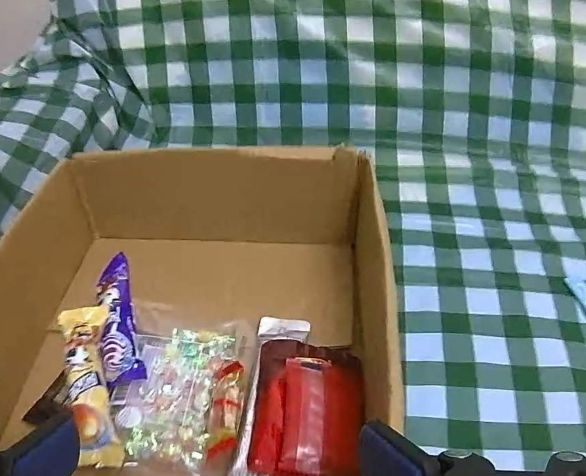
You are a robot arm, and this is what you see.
Q: Guess how far the point at (321,409) is from the lens.
A: 0.52 meters B: 0.19 meters C: 0.31 meters D: 0.87 meters
A: C
Q: Depth to the point at (198,42), please.
A: 0.62 meters B: 0.43 meters C: 0.89 meters
A: A
Q: Report the depth value at the point at (239,77).
A: 0.63 meters B: 0.35 meters C: 1.14 meters
A: A
Q: Straight-line distance, the point at (440,381) to the point at (20,246)?
A: 0.70 meters B: 0.36 meters
A: B
Q: I need to know: is the point at (303,394) nearer the camera than the point at (440,381) is?
A: No B: Yes
A: B
Q: So how far away from us is the point at (20,246) in this picture?
A: 0.64 meters B: 1.12 meters C: 0.36 meters D: 1.96 meters
A: C
